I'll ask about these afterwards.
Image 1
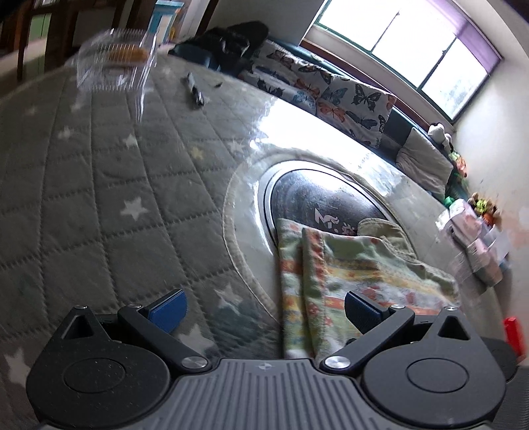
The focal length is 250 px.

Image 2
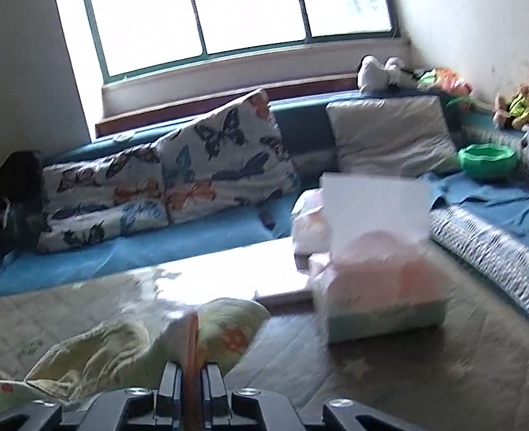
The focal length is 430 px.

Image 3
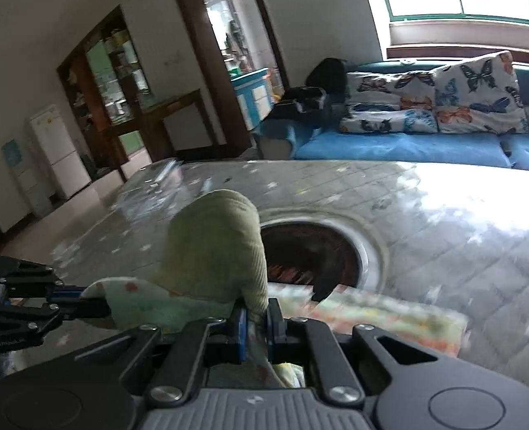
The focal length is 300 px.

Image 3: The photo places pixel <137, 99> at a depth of 281.4 centimetres.
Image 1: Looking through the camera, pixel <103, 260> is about 14.3 centimetres away.
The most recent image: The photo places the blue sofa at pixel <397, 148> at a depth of 134.1 centimetres.
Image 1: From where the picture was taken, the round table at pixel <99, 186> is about 17.6 centimetres away.
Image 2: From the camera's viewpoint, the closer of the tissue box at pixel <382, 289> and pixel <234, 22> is the tissue box at pixel <382, 289>.
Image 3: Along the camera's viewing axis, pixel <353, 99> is 177.1 centimetres out.
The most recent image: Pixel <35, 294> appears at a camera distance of 21.8 centimetres.
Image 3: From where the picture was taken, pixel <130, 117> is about 280.3 centimetres away.
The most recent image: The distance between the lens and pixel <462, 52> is 155.3 centimetres.
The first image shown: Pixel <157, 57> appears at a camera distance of 40.9 centimetres.
